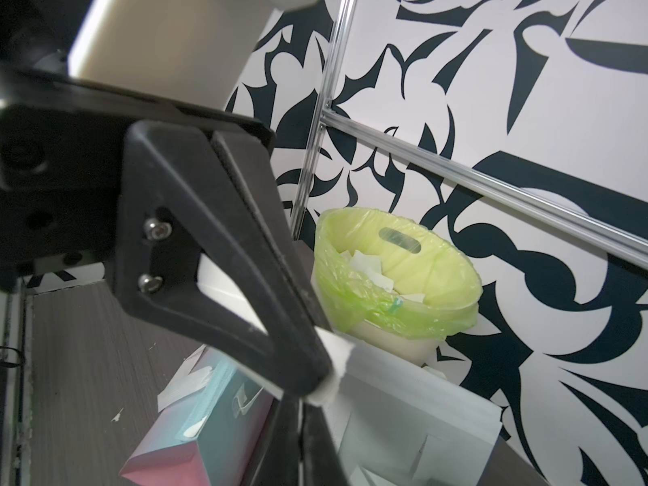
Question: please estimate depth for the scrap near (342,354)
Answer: 74 mm

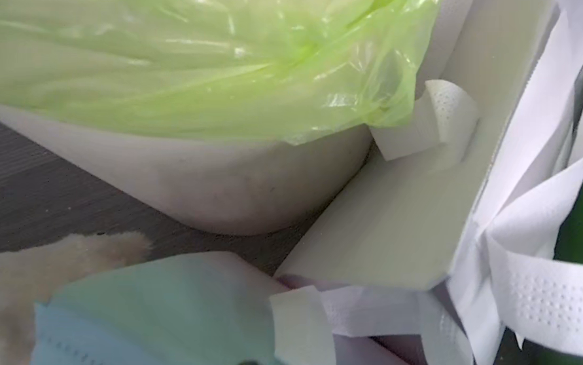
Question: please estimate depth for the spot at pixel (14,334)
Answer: 251 mm

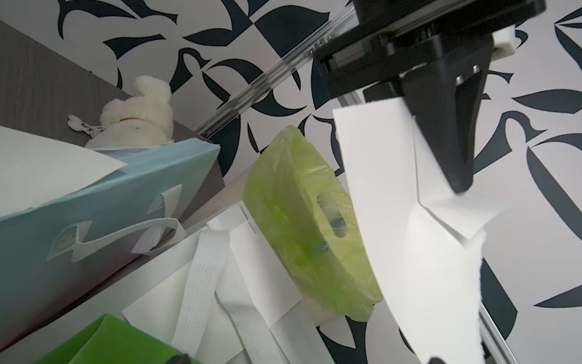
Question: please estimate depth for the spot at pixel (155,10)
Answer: 658 mm

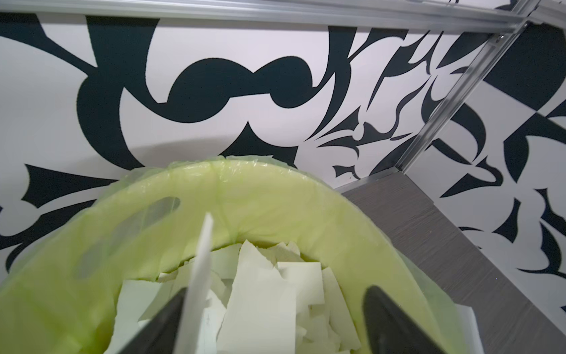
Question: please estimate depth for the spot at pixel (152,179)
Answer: 176 mm

